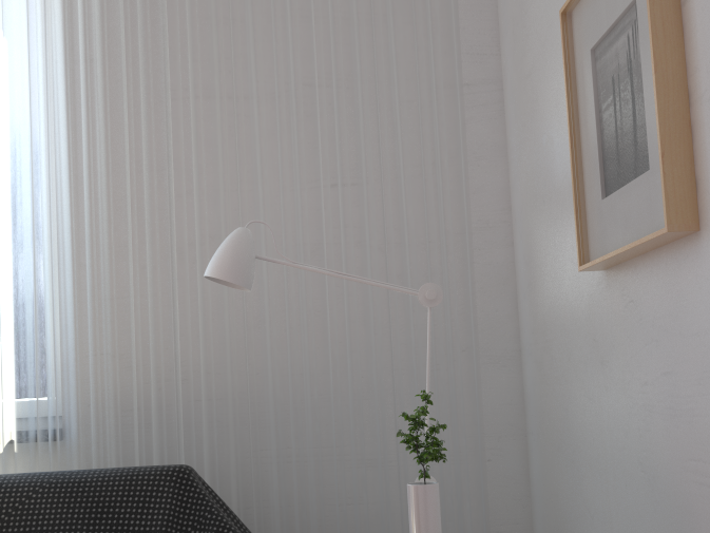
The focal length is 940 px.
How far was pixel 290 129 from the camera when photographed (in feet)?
8.01

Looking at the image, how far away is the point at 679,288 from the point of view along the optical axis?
58.4 inches

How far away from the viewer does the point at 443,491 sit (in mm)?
2357

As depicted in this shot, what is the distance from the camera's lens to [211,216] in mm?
2395

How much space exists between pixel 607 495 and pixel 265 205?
3.70 ft

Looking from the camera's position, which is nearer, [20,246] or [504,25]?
[20,246]

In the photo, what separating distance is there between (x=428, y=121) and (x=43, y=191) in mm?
1009

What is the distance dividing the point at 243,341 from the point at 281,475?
0.35 m

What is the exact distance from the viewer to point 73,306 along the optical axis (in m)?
2.37

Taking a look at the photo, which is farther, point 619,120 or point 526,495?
point 526,495

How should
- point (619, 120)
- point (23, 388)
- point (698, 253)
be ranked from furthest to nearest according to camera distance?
1. point (23, 388)
2. point (619, 120)
3. point (698, 253)

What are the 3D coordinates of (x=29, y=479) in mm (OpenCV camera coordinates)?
(-727, 475, 2048)

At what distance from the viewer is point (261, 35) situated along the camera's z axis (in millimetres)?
2480

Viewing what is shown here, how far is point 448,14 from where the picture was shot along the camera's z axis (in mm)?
2516

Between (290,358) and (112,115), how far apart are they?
772 millimetres

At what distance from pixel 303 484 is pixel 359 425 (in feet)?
0.68

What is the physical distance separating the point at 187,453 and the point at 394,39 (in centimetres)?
121

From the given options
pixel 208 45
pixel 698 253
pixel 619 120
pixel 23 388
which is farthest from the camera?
pixel 208 45

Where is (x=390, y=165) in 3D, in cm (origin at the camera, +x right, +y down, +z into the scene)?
(9, -26, 245)

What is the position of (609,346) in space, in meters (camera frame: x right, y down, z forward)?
(0.49, 0.16, 1.81)

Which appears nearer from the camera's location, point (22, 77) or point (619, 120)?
point (619, 120)

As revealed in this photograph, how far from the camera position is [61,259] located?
2.36m

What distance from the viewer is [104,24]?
8.10 feet
